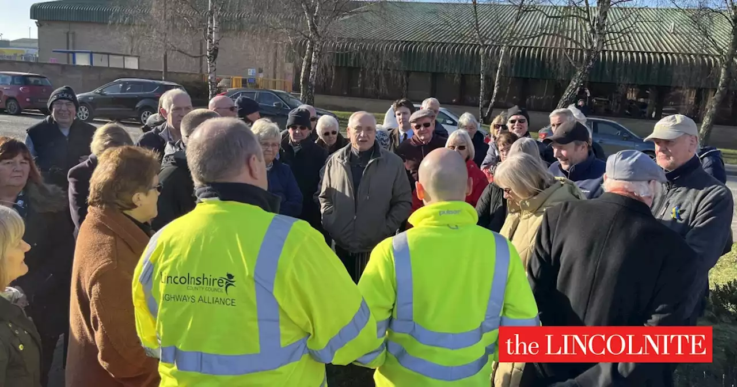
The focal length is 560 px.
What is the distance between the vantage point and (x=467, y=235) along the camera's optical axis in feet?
7.90

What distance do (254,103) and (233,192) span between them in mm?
4651

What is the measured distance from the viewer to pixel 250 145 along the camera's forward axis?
2025 mm

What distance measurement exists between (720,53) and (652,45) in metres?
5.53

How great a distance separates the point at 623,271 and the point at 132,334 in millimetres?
2218

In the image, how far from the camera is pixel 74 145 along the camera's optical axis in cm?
520

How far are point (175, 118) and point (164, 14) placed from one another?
76.8ft

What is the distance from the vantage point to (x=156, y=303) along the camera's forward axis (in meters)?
2.07

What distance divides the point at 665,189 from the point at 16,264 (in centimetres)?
378

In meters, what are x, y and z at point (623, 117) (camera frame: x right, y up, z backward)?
(11.33, 3.39, -25.03)

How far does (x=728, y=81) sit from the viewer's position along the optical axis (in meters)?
18.0

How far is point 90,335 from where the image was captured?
101 inches

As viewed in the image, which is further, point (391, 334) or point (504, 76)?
point (504, 76)

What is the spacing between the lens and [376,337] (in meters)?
2.17

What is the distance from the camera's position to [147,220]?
2.72 m

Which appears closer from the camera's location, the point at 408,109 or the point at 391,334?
the point at 391,334

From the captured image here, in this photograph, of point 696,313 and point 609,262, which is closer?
point 609,262

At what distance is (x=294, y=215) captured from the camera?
15.5ft

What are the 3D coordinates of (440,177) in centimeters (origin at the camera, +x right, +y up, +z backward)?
(31, 7, -245)

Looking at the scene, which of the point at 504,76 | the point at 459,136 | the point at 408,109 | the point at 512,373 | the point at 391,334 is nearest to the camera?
the point at 391,334

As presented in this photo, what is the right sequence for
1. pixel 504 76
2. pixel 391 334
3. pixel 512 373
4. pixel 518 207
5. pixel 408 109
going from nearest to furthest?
pixel 391 334 < pixel 512 373 < pixel 518 207 < pixel 408 109 < pixel 504 76

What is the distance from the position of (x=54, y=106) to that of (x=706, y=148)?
6085 millimetres

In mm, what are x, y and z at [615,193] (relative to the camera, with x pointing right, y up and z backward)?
(1199, -1, -2730)
